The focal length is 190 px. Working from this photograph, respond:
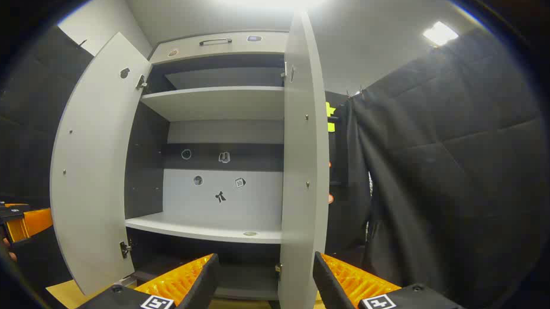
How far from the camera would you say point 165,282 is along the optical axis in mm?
73

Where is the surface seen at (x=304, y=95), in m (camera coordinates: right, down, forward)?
(0.042, -0.096, 0.255)

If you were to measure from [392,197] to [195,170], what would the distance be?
3.368 ft

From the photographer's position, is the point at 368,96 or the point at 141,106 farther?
the point at 368,96

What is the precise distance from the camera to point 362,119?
1270mm

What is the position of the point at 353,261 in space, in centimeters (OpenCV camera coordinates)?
(52.2, 75.4, 94.9)

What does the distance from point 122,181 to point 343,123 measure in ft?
4.49

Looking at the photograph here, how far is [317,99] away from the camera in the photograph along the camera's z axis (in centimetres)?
20.3

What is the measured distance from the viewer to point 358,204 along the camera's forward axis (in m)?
1.08

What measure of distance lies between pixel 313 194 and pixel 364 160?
1160 mm

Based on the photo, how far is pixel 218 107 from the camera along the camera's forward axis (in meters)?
0.64

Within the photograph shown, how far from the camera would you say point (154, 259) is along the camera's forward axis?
1.575ft

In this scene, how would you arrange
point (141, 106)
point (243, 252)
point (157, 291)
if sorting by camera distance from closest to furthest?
point (157, 291) < point (141, 106) < point (243, 252)

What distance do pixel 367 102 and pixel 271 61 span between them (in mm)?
931

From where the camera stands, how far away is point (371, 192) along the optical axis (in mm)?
1108

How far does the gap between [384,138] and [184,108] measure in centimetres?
109.2

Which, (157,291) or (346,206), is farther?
(346,206)

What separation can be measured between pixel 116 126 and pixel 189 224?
400 millimetres

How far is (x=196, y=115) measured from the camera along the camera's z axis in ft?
2.27

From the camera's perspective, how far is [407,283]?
0.56 meters

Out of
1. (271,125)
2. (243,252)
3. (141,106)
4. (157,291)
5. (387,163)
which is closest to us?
(157,291)

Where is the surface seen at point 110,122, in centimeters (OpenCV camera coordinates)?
(-43.3, -11.9, 35.6)

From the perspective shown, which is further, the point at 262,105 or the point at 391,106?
the point at 391,106
